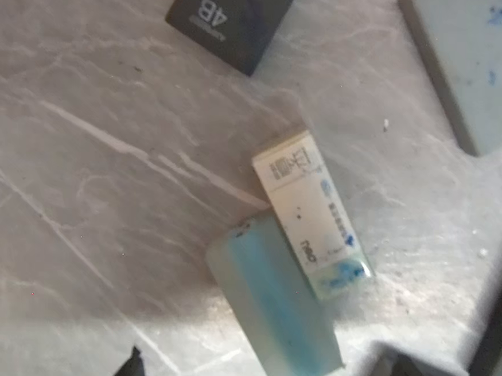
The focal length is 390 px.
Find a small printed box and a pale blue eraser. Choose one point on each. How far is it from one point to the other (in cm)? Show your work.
Small printed box: pixel (292, 169), depth ≈ 9.9 cm
Pale blue eraser: pixel (284, 321), depth ≈ 10.5 cm
Difference across the image ≈ 3.9 cm
Depth difference = 10.5 − 9.9 = 0.6 cm
Total distance = √(difference across the image² + depth difference²) = √(3.9² + 0.6²) = 3.9 cm
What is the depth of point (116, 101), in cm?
10.8
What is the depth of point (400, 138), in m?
0.110
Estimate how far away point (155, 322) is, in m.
0.120
